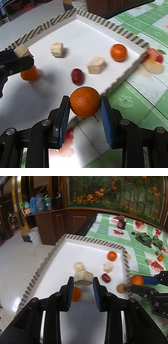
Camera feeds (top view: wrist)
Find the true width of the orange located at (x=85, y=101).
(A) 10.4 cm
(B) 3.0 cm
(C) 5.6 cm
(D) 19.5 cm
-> (B) 3.0 cm
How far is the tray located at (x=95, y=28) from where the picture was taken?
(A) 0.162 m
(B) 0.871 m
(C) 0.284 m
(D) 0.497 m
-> (C) 0.284 m
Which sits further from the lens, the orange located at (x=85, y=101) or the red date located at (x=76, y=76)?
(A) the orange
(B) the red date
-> (B) the red date
